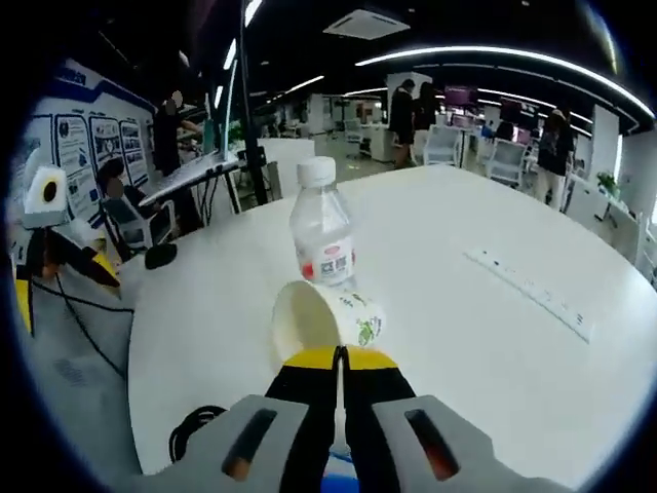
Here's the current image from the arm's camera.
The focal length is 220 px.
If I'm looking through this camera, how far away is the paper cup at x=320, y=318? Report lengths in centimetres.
15.2 cm

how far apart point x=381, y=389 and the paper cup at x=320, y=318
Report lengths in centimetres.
9.0 cm

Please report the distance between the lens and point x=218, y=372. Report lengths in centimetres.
18.9 cm

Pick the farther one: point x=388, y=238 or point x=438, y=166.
Point x=438, y=166

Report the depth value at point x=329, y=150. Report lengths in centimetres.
457.2 cm

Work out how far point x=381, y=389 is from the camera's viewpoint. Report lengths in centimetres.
6.7 cm

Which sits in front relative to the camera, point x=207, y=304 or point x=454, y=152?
Point x=207, y=304

